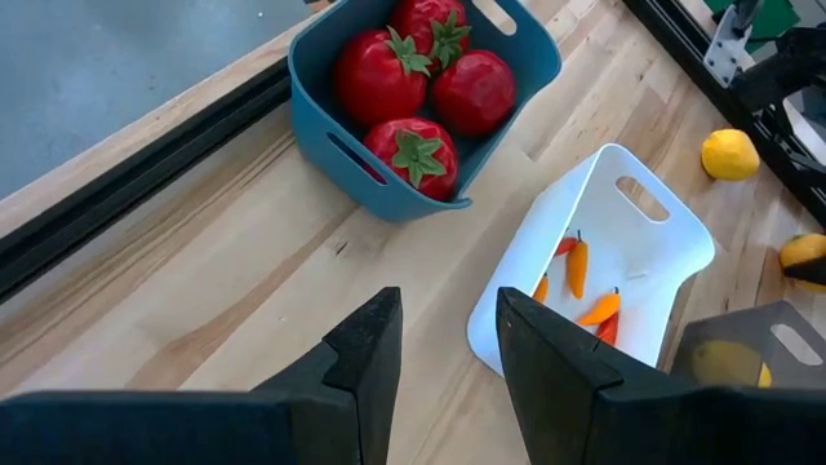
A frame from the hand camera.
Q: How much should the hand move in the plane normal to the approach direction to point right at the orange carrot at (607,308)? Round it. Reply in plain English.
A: The sideways and vertical offset from the gripper's axis to the orange carrot at (607,308) is 0.16 metres right and 0.13 metres down.
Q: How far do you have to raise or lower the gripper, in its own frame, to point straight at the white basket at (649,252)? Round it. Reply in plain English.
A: For the arm to point straight at the white basket at (649,252), its up/down shift in the end effector's frame is 0.09 metres down.
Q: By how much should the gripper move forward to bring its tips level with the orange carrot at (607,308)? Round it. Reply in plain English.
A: The gripper's remaining advance to be level with the orange carrot at (607,308) is 0.23 metres.
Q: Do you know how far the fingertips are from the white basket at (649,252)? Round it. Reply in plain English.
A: The distance separating the white basket at (649,252) from the fingertips is 0.34 metres.
